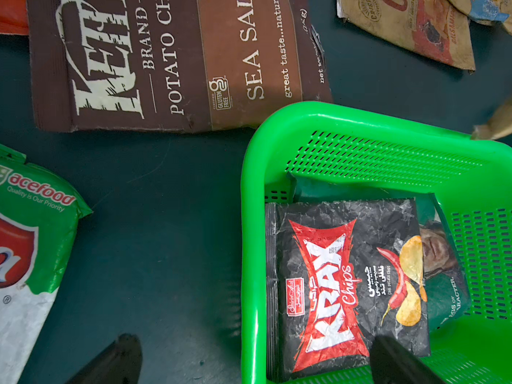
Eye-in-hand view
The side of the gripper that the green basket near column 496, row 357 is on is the right.
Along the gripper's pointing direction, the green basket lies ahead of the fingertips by twelve centimetres.
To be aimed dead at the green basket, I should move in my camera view down.
